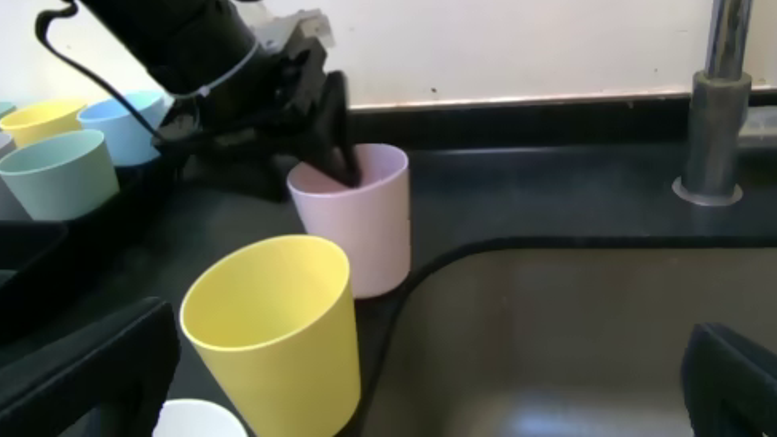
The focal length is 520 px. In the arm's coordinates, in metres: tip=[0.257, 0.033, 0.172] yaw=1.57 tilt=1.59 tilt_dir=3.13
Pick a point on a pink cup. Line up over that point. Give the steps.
Pink cup: pixel (361, 222)
Where the gripper would land: below the picture
Gap right in the picture ≈ -0.057 m
Gap up in the picture ≈ 0.180 m
Picture right, in the arm's axes = (cos(yaw), sin(yaw)) = (cos(1.57), sin(1.57)) = (0.001, 1.000)
Picture up, in the arm's axes = (-sin(yaw), cos(yaw)) = (-1.000, 0.001)
Move = gap right * picture right + gap up * picture up = -0.057 * (0.001, 1.000) + 0.180 * (-1.000, 0.001) = (-0.180, -0.057) m
New position = tip + move = (0.257, 0.033) + (-0.180, -0.057) = (0.077, -0.024) m
Distance to move = sqrt((-0.180)^2 + (-0.057)^2) = 0.189 m
Lined up to begin with (within 0.02 m)? 0.189 >= 0.02, so no
